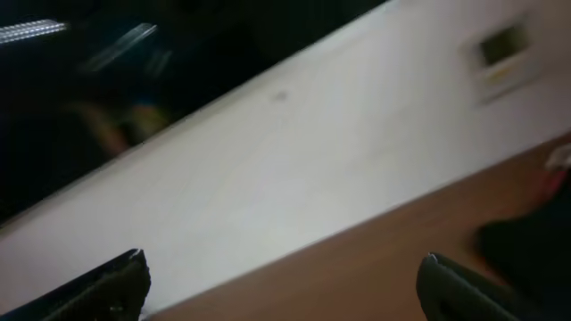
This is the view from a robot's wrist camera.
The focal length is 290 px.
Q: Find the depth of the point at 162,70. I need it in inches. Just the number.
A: 24.1
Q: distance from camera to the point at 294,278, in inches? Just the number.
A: 23.5
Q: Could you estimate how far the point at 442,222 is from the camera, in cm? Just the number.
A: 52.7
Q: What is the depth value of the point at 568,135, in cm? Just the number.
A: 57.1
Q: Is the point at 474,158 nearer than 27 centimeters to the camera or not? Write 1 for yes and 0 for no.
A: 0
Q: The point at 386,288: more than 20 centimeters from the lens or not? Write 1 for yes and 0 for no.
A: 1
